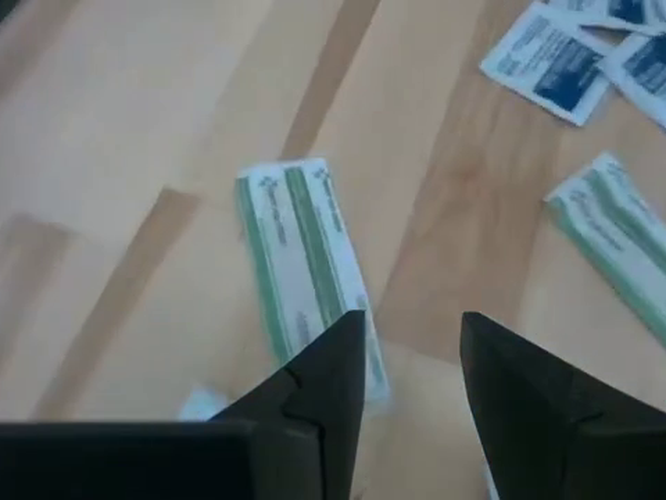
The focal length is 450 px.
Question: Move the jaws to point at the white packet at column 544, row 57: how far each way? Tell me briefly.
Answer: 59 millimeters right and 66 millimeters up should do it.

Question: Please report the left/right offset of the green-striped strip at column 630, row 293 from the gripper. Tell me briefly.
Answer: Estimate: 75 millimeters right.

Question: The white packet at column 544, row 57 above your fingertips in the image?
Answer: Yes.

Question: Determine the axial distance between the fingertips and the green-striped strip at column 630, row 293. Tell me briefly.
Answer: Roughly 39 millimeters.

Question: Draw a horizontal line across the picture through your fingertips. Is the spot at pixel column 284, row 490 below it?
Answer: Yes.

